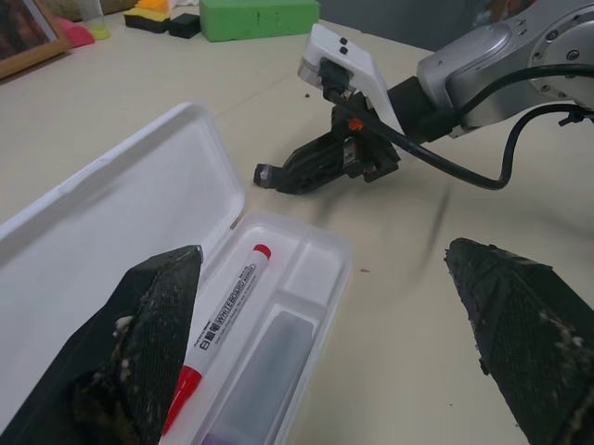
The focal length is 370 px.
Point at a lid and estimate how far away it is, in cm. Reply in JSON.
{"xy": [163, 192], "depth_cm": 22.2}
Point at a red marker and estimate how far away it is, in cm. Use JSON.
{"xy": [199, 361], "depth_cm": 20.0}
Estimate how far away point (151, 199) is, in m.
0.215
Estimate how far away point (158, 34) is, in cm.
60.1
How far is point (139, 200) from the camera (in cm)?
20.7
